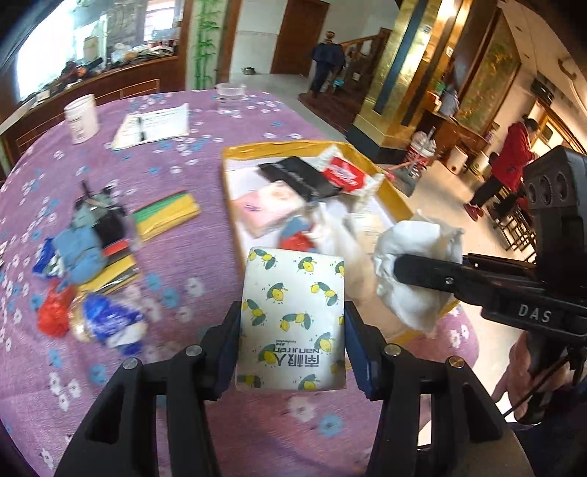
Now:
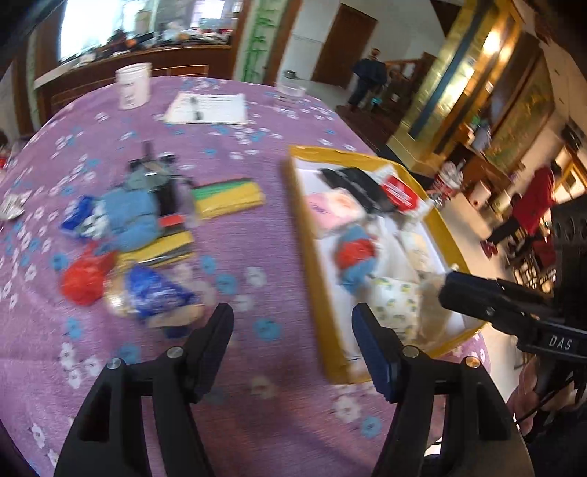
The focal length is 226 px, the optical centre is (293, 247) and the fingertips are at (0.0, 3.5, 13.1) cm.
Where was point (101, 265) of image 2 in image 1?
[63, 299]
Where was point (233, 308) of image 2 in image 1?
[178, 320]
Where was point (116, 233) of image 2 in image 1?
[70, 270]
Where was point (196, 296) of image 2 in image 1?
[141, 314]
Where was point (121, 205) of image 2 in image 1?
[70, 244]
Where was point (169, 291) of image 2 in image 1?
[117, 313]
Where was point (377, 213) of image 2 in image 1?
[316, 200]
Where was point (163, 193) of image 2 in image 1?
[105, 224]
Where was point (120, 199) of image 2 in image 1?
[69, 238]
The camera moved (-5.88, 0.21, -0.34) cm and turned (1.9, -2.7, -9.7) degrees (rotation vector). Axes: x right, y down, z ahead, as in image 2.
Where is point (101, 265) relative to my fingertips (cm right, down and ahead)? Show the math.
Match in image 1: (63, 299)
Lens distortion: too large to triangulate
Depth by eye ≈ 13.7 cm
Right of the camera ≈ -15.9 cm
Down from the camera ≈ 1.5 cm
Offset = (right, down, depth) - fingertips = (-15.9, 1.5, 13.7) - (0.0, 3.5, 13.1) = (-15.9, -2.0, 0.6) cm
Is that point where the fingertips would close? no
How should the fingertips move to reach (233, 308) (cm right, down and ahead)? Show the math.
Match in image 1: (178, 320)
Lens distortion: too large to triangulate
Depth by eye ≈ 19.6 cm
Right of the camera ≈ -5.4 cm
Down from the camera ≈ 5.5 cm
Offset = (right, down, depth) - fingertips = (-5.4, 5.5, 19.6) - (0.0, 3.5, 13.1) = (-5.4, 2.0, 6.5) cm
Is that point where the fingertips would close? no
